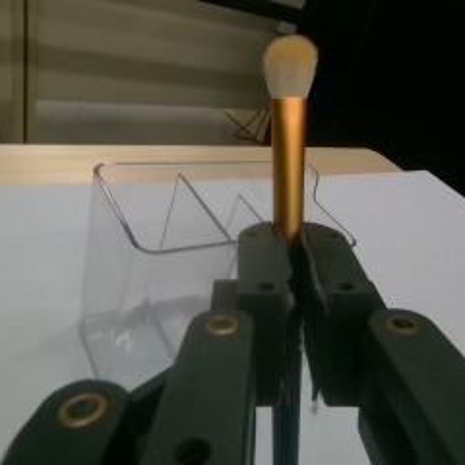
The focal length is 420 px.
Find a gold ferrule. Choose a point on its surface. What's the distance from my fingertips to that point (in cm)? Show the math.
Where the fingertips would meet: pixel (283, 260), depth ≈ 11.4 cm
Gold ferrule: pixel (289, 107), depth ≈ 8.6 cm
Forward = object depth - fingertip depth = 8.6 - 11.4 = -2.8 cm
Right of the fingertips ≈ -0.1 cm
Down from the fingertips ≈ -3.3 cm
Straight-line distance = sqrt(forward^2 + right^2 + down^2) = sqrt((-2.8)^2 + (-0.1)^2 + (-3.3)^2) = 4.3 cm
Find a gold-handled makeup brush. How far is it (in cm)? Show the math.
Location: (289, 61)
Opposite edges: (290, 35), (290, 245)
Span in the image = 245 - 35 = 210 px
Actual span ≈ 4.4 cm
Depth = focal length * actual span / span in the image = 420 * 4.4 / 210 = 8.8 cm
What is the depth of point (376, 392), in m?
0.07
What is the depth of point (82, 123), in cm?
176.9
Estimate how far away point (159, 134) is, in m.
1.94
